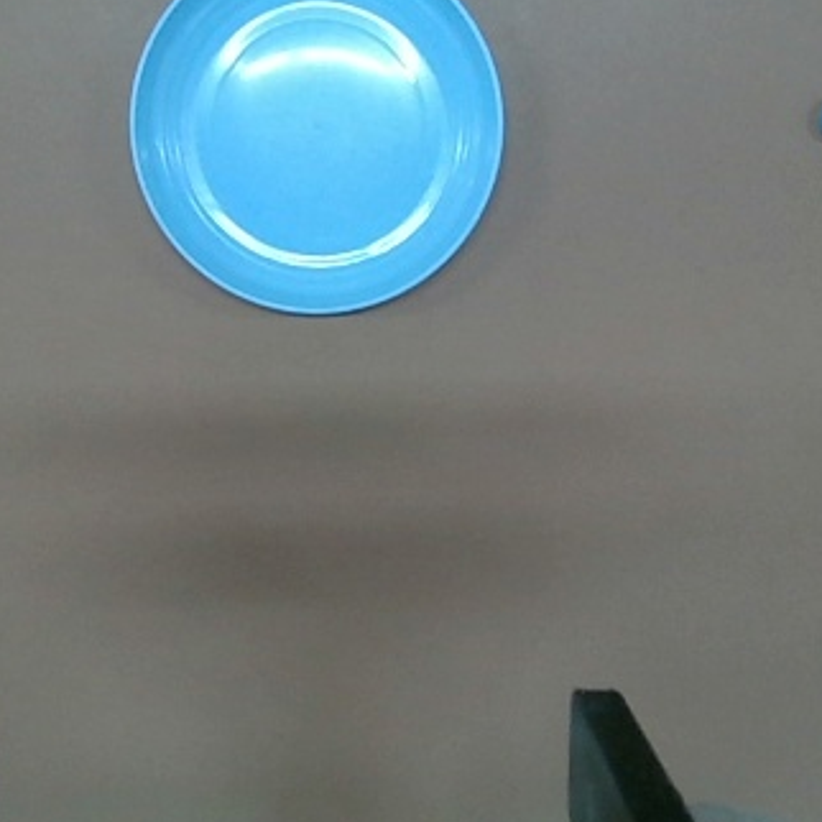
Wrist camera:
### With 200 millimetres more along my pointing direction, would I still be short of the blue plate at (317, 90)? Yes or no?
yes

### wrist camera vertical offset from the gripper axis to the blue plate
up by 163 millimetres

